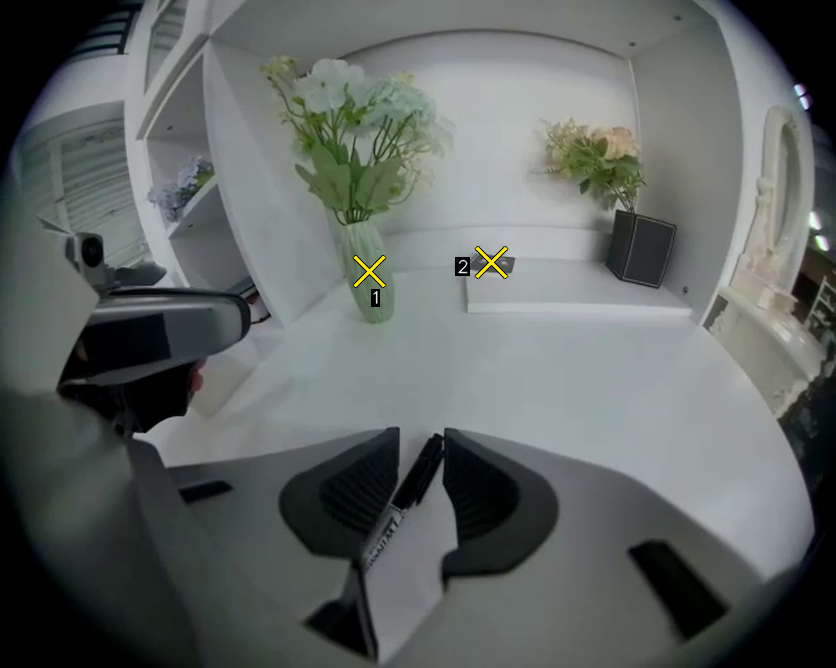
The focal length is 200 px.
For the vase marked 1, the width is 53 millimetres.
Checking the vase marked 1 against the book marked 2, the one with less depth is the vase.
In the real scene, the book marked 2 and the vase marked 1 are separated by 231 millimetres, point to point.
